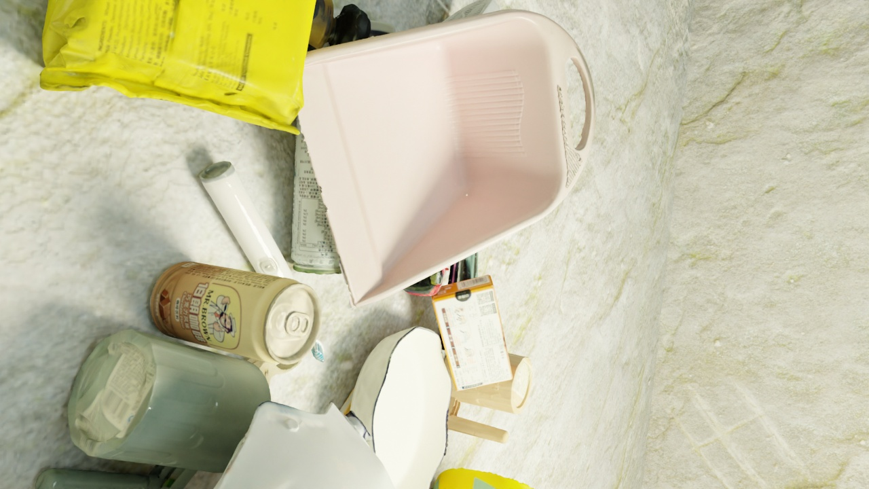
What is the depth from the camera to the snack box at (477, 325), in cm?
76.6
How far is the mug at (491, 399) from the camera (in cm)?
85.4
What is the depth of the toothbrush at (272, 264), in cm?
53.6
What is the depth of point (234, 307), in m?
0.411
